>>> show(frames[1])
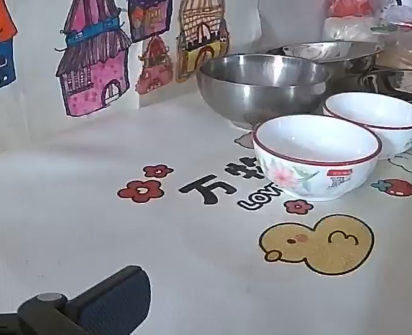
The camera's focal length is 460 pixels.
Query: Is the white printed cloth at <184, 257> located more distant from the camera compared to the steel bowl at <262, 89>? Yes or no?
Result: No.
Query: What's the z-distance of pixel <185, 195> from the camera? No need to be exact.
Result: Approximately 31 centimetres.
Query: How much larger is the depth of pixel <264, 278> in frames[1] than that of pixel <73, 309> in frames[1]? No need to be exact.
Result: Approximately 14 centimetres.
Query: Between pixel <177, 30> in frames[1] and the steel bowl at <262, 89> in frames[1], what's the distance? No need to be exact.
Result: Approximately 15 centimetres.
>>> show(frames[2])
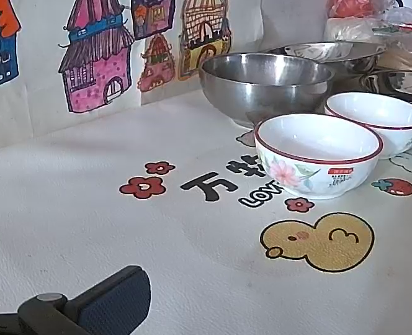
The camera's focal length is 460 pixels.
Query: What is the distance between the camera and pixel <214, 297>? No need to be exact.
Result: Approximately 22 centimetres.
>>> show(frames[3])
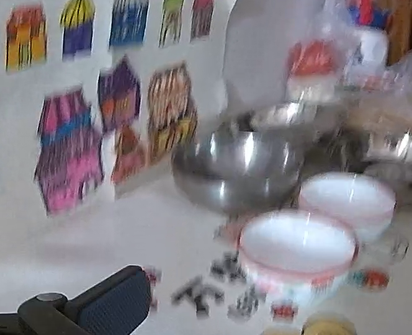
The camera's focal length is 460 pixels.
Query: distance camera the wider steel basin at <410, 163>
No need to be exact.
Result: Approximately 51 centimetres.
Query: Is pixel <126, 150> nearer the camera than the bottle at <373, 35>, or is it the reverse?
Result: Pixel <126, 150>.
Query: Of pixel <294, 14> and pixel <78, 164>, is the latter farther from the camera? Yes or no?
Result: No.
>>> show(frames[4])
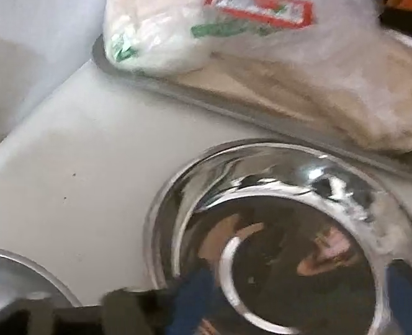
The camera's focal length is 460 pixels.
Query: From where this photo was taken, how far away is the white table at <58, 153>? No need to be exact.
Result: Approximately 30 centimetres.
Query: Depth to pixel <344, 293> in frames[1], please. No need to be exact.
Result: Approximately 22 centimetres.
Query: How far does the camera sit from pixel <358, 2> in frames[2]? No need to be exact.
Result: Approximately 63 centimetres.
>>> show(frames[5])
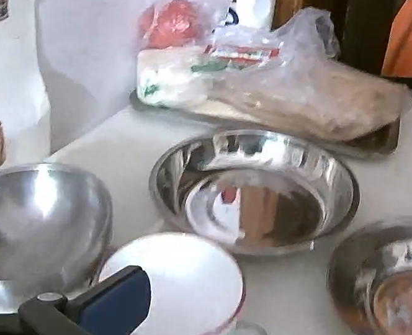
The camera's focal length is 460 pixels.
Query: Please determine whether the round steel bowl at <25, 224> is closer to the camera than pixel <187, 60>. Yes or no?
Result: Yes.
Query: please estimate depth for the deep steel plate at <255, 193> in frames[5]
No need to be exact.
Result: Approximately 38 centimetres.
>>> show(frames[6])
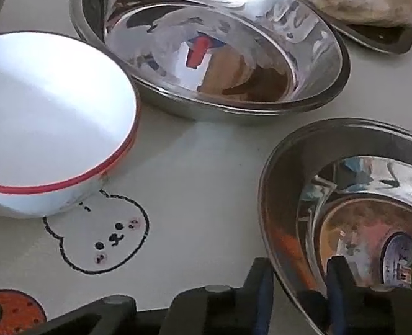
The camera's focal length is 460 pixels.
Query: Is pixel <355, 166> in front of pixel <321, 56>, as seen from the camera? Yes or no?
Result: Yes.
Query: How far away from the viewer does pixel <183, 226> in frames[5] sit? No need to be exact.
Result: Approximately 32 centimetres.
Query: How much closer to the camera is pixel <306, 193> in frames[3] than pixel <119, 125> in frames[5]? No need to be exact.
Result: 9 centimetres.
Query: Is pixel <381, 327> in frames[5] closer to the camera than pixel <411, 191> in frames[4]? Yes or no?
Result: Yes.
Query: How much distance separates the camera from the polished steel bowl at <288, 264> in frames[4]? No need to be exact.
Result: Approximately 26 centimetres.
